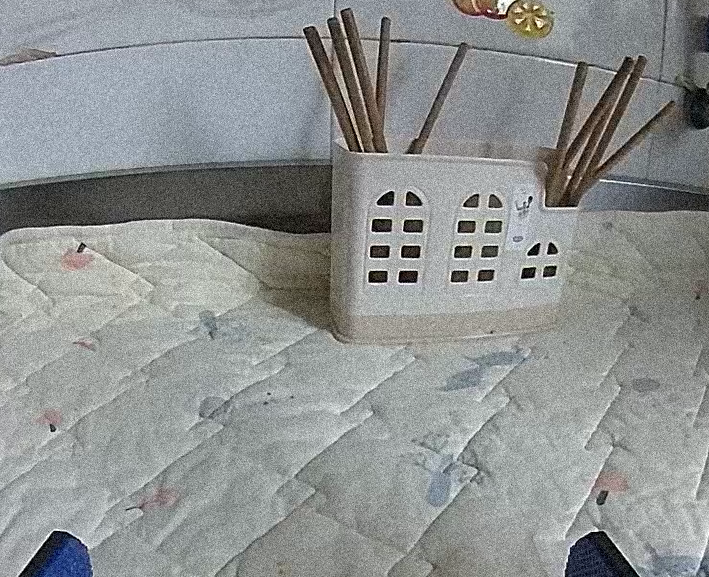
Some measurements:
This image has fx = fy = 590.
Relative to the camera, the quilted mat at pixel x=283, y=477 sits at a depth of 11.7 inches.
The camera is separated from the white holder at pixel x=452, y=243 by 16.6 inches.
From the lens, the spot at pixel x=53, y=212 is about 18.1 inches away.
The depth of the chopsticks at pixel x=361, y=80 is 13.8 inches.
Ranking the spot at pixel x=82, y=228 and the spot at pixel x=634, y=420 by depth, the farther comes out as the spot at pixel x=82, y=228.
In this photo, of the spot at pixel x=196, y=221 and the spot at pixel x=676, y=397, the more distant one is the spot at pixel x=196, y=221.
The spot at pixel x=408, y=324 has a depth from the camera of 17.4 inches.
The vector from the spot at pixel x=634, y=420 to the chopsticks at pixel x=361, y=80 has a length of 11.1 inches.
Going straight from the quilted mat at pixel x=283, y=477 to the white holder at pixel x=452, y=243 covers 8.3 inches.
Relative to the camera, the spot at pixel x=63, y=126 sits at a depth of 17.7 inches.
